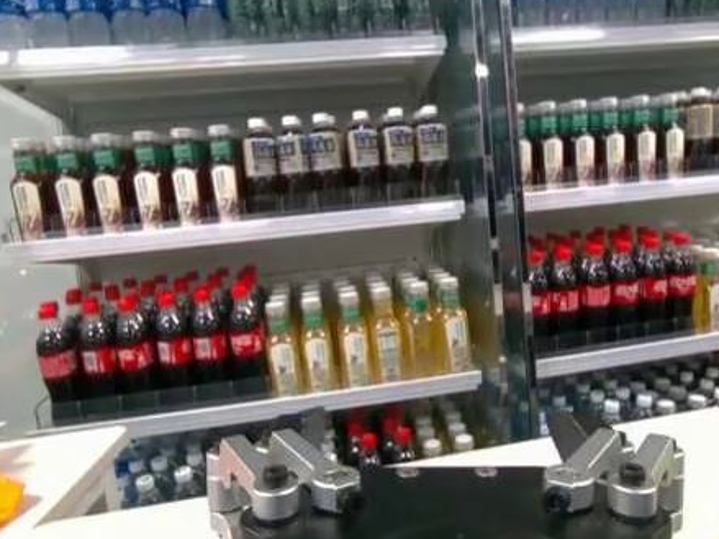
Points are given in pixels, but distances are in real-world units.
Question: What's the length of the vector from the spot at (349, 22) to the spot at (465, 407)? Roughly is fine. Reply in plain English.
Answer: distance from the spot at (349, 22) to the spot at (465, 407) is roughly 91 centimetres

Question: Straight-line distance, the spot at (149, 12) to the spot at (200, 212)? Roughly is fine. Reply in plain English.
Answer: As the crow flies, the spot at (149, 12) to the spot at (200, 212) is 41 centimetres.

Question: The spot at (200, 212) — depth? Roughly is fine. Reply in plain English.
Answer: The estimated depth of the spot at (200, 212) from the camera is 111 centimetres.

